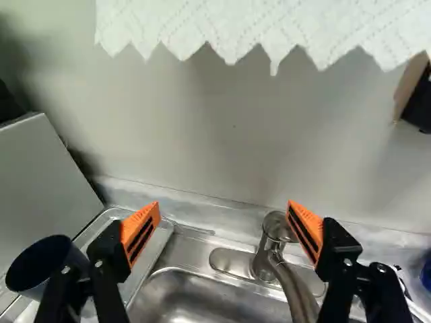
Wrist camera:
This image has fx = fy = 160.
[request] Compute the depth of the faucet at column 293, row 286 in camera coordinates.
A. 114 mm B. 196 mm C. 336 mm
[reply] B. 196 mm
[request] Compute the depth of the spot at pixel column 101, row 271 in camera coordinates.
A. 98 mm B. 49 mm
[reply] A. 98 mm
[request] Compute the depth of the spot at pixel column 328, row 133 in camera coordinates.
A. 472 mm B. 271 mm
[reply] B. 271 mm
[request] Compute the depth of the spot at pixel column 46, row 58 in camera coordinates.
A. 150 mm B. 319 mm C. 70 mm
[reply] B. 319 mm
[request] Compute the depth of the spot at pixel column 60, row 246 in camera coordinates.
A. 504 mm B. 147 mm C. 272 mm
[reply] C. 272 mm
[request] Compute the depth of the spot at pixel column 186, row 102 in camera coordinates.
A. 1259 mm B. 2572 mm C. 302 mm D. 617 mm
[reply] C. 302 mm
